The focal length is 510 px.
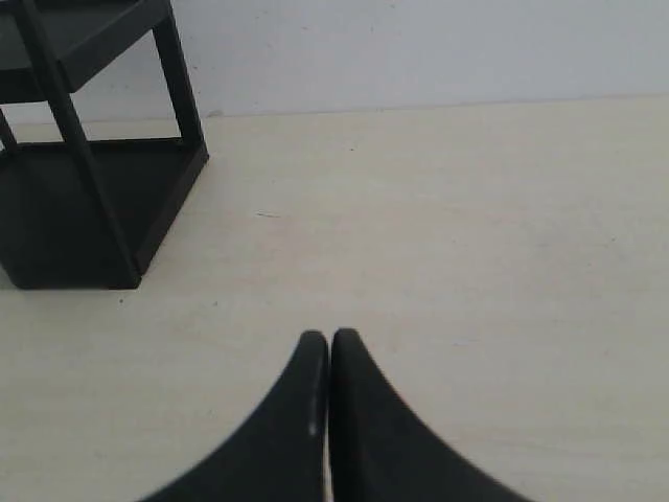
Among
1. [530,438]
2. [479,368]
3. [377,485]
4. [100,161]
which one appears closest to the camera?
[377,485]

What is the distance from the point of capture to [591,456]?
0.904ft

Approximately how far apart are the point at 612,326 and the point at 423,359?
5.10 inches

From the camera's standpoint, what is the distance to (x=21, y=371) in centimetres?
35.2

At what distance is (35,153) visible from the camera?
59.8cm

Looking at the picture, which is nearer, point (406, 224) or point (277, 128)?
point (406, 224)

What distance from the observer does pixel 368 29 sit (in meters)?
0.618

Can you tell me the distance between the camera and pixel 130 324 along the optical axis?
382 mm

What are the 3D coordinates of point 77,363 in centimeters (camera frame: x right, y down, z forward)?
(-17.4, 9.2, 35.5)

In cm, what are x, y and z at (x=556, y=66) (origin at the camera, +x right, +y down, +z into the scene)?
(27.0, -19.6, 62.8)

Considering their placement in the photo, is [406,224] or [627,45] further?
[627,45]

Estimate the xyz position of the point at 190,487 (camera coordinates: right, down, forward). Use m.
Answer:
(-0.016, 0.030, 0.060)

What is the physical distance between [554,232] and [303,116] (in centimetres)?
36.6

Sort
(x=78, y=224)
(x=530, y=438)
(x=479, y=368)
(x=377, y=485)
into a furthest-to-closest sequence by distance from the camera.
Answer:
(x=78, y=224) → (x=479, y=368) → (x=530, y=438) → (x=377, y=485)

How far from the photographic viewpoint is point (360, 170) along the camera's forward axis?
54.9 centimetres

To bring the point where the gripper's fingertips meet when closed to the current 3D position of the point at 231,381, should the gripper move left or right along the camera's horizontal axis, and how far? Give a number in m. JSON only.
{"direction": "left", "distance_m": 0.065}

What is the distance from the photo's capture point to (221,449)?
7.1 cm

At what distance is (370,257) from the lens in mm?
427

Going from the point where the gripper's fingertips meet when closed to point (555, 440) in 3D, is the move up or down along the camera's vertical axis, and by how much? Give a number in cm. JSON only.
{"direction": "down", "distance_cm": 8.4}

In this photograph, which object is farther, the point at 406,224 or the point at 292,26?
the point at 292,26

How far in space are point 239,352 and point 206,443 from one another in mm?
67

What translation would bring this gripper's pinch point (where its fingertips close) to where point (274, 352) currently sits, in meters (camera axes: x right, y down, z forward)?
(-0.039, 0.052, 0.230)

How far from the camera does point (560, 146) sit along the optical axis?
0.559m

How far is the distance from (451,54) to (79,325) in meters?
0.499

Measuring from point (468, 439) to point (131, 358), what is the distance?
22.6 centimetres

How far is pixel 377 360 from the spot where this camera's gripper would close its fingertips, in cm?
22.7

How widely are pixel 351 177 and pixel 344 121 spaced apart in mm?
145
